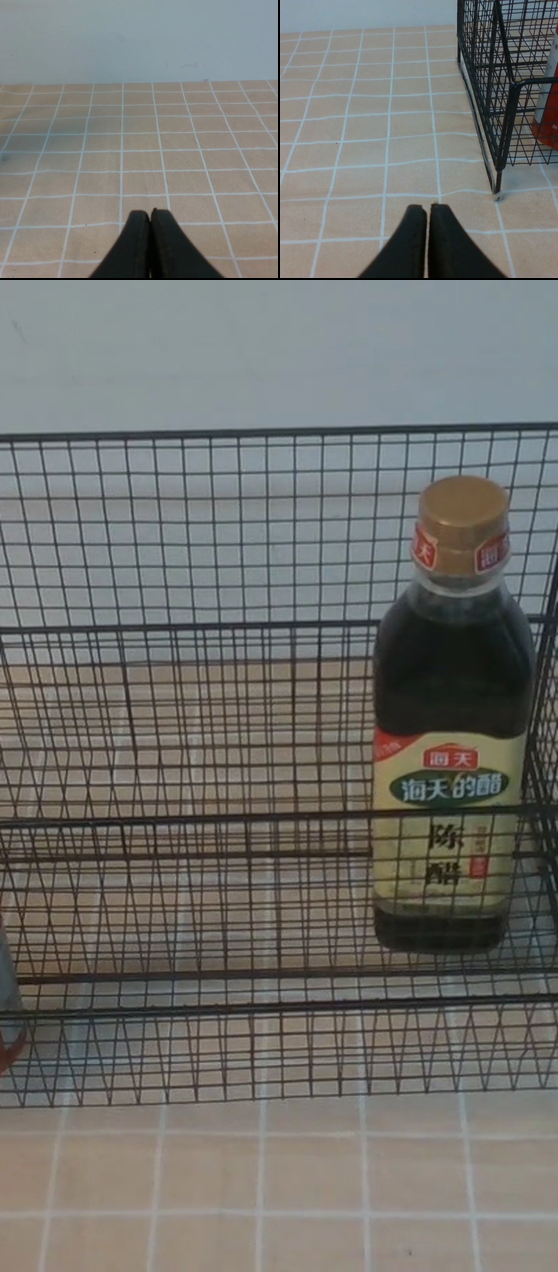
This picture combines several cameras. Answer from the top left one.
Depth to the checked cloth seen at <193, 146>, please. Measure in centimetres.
Approximately 44.0 cm.
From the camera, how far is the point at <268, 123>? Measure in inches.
Maybe 19.2 in.
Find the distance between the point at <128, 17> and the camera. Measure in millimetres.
I'd say 537 mm.
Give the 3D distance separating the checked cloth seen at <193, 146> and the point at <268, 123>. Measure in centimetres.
roughly 12.4 cm
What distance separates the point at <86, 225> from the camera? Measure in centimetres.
Maybe 33.2 cm.
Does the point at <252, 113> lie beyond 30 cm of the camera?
yes
